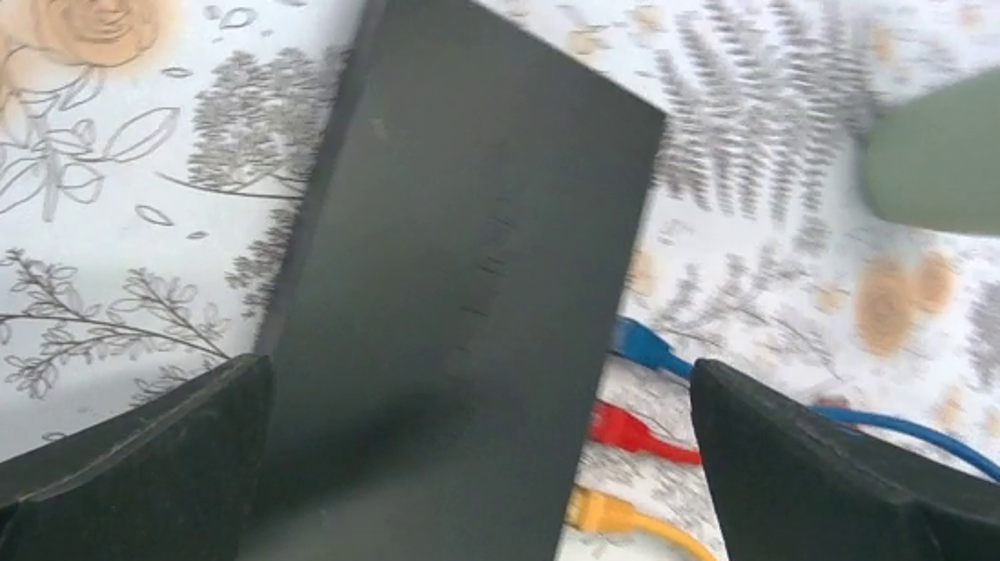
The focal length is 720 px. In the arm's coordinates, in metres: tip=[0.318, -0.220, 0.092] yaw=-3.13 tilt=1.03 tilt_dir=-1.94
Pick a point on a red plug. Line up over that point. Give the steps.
Red plug: at (620, 428)
Where the gripper would land: (395, 364)
Offset right in the picture: about 0.084 m
Offset up in the picture: about -0.023 m
Picture right, in the arm's axes = (cos(yaw), sin(yaw)) = (cos(-3.13), sin(-3.13)) = (-1.000, -0.012)
Picture up, in the arm's axes = (-sin(yaw), cos(yaw)) = (0.012, -1.000)
Move = offset right * picture right + offset up * picture up = 0.084 * (-1.000, -0.012) + (-0.023) * (0.012, -1.000) = (-0.084, 0.022) m
Target = tip + move = (0.318, -0.220) + (-0.084, 0.022) = (0.234, -0.198) m
Distance to move = sqrt((-0.084)^2 + 0.022^2) = 0.087 m
Lined up before the move (within 0.02 m)? 0.087 >= 0.02, so no
